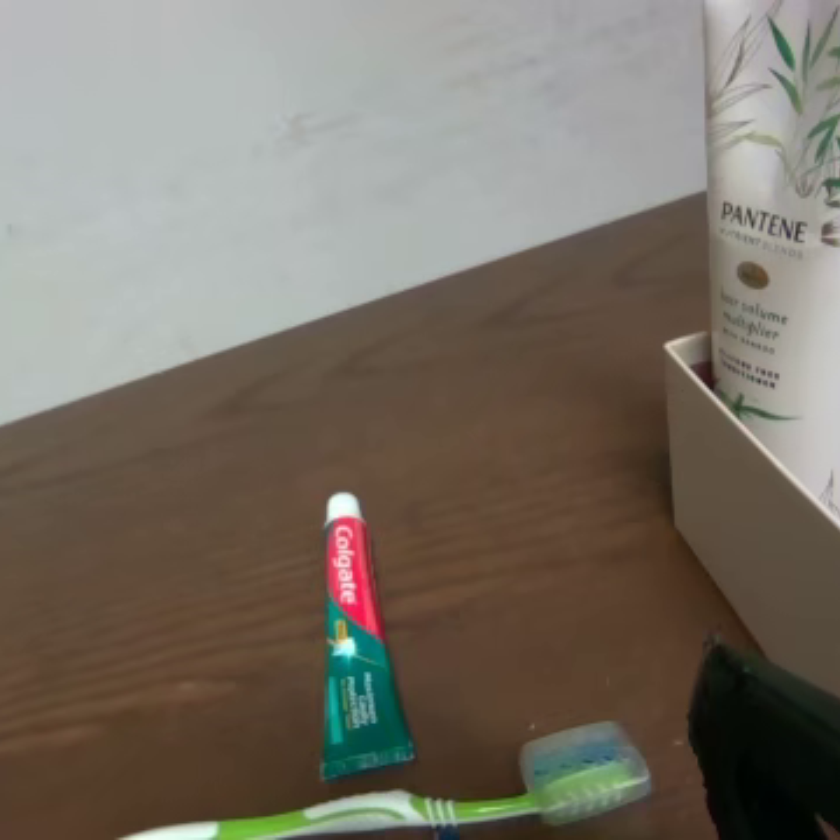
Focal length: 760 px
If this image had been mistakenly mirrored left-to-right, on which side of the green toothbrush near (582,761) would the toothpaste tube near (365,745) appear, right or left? right
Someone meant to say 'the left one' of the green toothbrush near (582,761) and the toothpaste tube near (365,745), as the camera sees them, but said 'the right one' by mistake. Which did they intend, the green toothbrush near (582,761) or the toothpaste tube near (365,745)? the toothpaste tube
